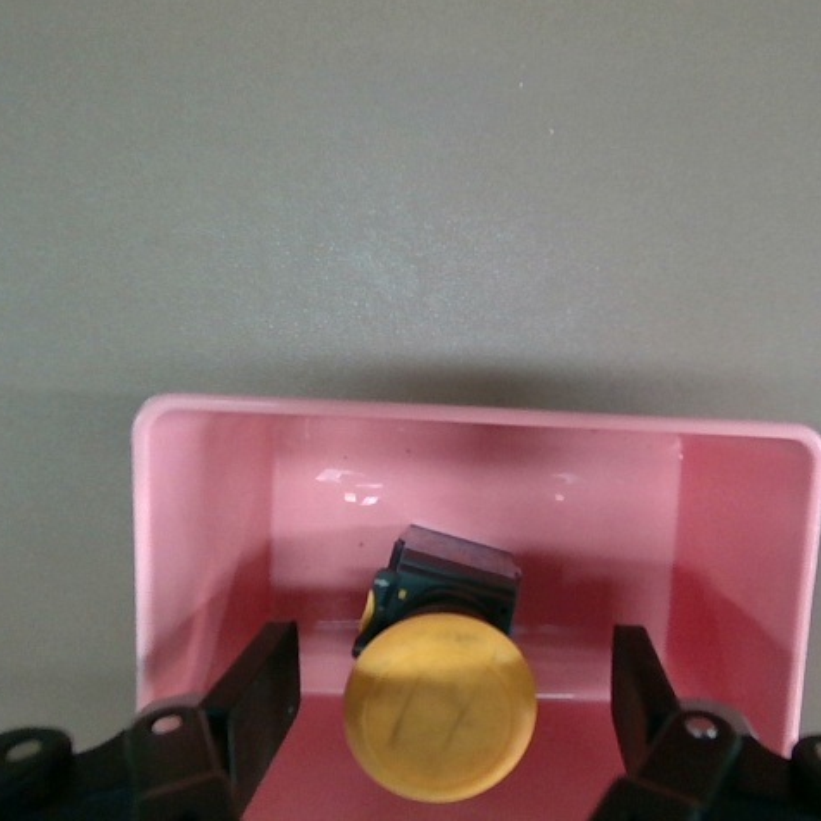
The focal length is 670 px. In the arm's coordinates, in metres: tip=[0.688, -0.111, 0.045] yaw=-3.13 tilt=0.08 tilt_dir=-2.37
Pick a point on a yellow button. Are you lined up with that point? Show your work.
Yellow button: at (440, 704)
Spot straight below the gripper: (460, 652)
Error right in the picture ≈ -0.004 m
Error up in the picture ≈ 0.004 m
Picture right, in the arm's axes = (cos(yaw), sin(yaw)) = (cos(-3.13), sin(-3.13)) = (-1.000, -0.012)
Picture up, in the arm's axes = (-sin(yaw), cos(yaw)) = (0.012, -1.000)
Move = error right × picture right + error up × picture up = -0.004 × (-1.000, -0.012) + 0.004 × (0.012, -1.000) = (0.004, -0.004) m
New position = tip + move = (0.688, -0.111) + (0.004, -0.004) = (0.692, -0.115) m
Distance to move = √(0.004² + (-0.004)²) = 0.006 m
Lined up (within 0.02 m)? 0.006 < 0.02, so yes
